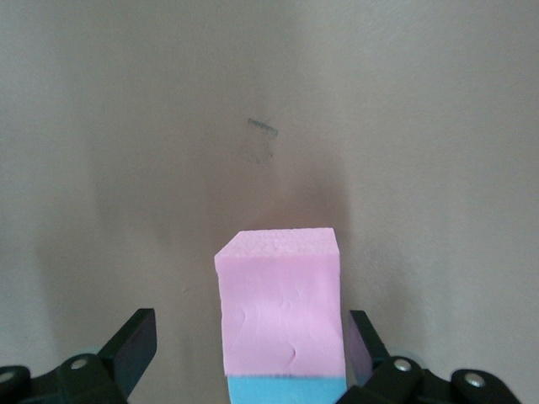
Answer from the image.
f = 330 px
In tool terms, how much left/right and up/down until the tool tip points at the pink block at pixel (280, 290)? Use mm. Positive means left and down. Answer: [-14, -26]
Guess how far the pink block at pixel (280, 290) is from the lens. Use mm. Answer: 146
